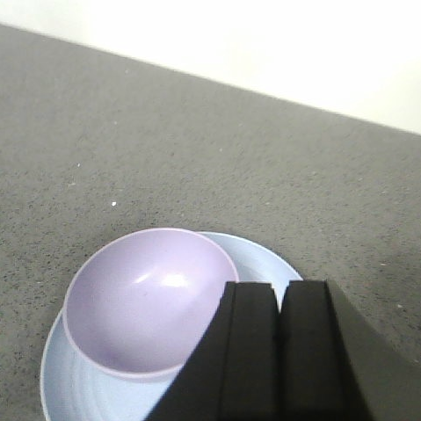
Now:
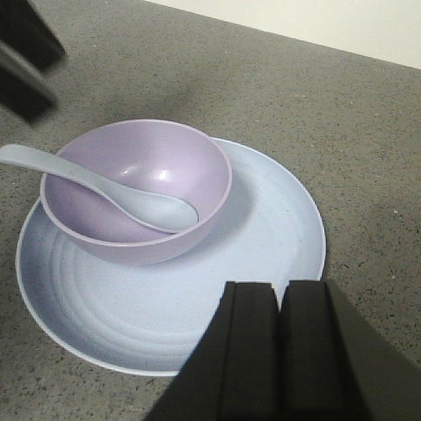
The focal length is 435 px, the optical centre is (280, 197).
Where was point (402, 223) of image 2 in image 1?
[405, 320]
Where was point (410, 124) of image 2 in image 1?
[417, 203]
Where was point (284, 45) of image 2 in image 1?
[296, 113]
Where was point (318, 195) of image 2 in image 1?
hidden
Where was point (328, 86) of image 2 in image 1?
[337, 160]
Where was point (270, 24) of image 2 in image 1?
[283, 91]
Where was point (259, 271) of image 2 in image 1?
hidden
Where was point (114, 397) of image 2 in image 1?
out of view
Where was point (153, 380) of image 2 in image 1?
out of view
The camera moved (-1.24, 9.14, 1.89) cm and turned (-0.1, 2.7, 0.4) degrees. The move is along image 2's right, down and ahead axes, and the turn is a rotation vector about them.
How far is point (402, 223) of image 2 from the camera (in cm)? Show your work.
Match in image 1: (405, 320)
Lens distortion: small
Corrected for the turn = (405, 320) rotated by (0.1, -2.7, -0.4) degrees = (384, 317)
Parallax in y = 317 - 223 = 94 px
Pixels from centre = 317 - 197 = 120 px
Depth = (focal length · move down - pixels from centre · move ahead) / parallax = (435 · 9.14 - 120 · 1.89) / 94 = (3975.9 - 226.8) / 94 = 3749.1 / 94 = 39.9 cm
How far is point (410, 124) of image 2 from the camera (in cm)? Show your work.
Match in image 1: (417, 203)
Lens distortion: small
Corrected for the turn = (417, 203) rotated by (0.1, -2.7, -0.4) degrees = (395, 201)
Parallax in y = 201 - 124 = 77 px
Pixels from centre = 201 - 197 = 4 px
Depth = (focal length · move down - pixels from centre · move ahead) / parallax = (435 · 9.14 - 4 · 1.89) / 77 = (3975.9 - 7.56) / 77 = 3968.34 / 77 = 51.5 cm
